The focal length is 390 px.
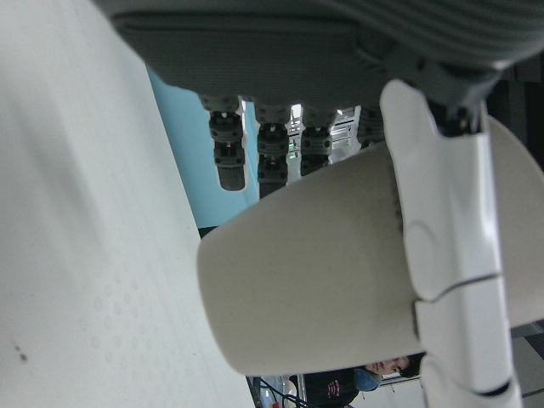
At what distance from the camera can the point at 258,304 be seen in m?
0.112

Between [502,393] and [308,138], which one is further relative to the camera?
[308,138]

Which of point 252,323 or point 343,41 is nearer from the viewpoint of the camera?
point 343,41

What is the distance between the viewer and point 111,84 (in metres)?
0.355

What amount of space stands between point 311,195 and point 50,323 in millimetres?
180

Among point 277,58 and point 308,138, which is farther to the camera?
point 308,138

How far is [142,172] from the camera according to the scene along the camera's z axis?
379 millimetres

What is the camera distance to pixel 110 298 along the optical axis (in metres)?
0.278

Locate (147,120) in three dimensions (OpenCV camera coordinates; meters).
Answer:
(-0.135, -0.088, 0.420)

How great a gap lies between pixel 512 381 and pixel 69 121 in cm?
29.1

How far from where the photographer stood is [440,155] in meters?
0.074

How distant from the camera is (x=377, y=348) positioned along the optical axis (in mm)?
108

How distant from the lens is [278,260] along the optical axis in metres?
0.111

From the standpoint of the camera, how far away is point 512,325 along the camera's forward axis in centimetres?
10.9

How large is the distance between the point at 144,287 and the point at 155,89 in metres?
0.245

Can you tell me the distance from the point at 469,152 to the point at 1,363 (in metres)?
0.211

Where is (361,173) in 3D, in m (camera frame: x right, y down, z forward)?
(0.026, -0.008, 0.113)

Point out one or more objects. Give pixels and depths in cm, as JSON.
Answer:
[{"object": "cup", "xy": [340, 272], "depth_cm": 10.4}]
